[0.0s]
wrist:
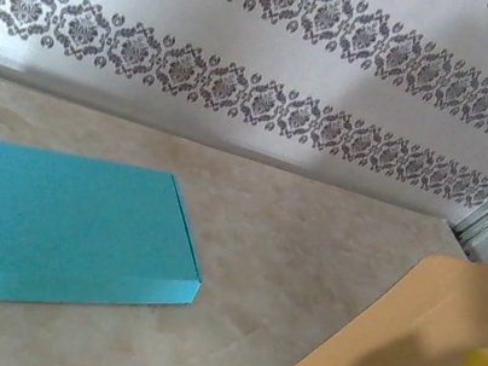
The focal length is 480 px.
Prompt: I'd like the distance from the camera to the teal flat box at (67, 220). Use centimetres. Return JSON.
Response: {"result_cm": 38.1}

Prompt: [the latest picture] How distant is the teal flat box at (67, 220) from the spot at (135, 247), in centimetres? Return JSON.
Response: {"result_cm": 6.2}

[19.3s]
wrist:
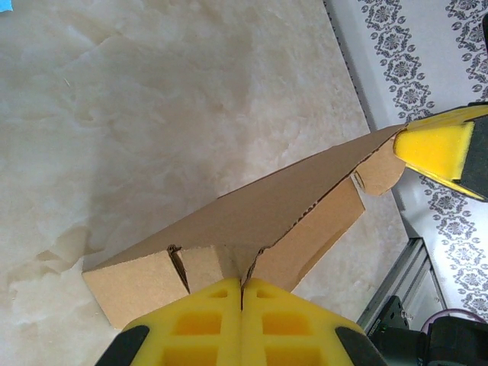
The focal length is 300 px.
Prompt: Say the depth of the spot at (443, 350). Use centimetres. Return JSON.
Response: {"result_cm": 37.9}

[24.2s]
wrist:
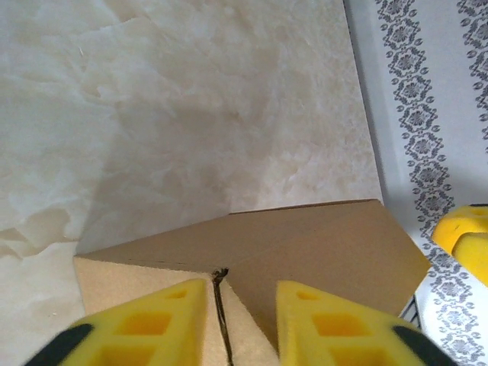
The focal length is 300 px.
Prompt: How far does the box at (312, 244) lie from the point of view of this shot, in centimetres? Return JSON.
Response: {"result_cm": 14.0}

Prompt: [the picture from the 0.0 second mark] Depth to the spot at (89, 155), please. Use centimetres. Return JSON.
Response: {"result_cm": 48.8}

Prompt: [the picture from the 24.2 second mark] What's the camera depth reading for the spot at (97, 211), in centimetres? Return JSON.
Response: {"result_cm": 22.0}

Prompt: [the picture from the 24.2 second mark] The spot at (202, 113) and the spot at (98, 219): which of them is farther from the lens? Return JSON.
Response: {"result": "spot at (202, 113)"}

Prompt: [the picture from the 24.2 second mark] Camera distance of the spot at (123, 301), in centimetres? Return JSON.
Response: {"result_cm": 15.9}

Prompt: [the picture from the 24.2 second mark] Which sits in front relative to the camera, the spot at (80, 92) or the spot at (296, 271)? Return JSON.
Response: {"result": "spot at (296, 271)"}

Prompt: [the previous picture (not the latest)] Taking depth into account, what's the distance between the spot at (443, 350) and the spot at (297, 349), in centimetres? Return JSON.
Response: {"result_cm": 44.4}

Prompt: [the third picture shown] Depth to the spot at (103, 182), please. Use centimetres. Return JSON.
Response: {"result_cm": 22.6}

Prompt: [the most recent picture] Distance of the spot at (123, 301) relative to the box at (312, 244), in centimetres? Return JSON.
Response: {"result_cm": 10.4}

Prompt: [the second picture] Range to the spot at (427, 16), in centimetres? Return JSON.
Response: {"result_cm": 56.3}

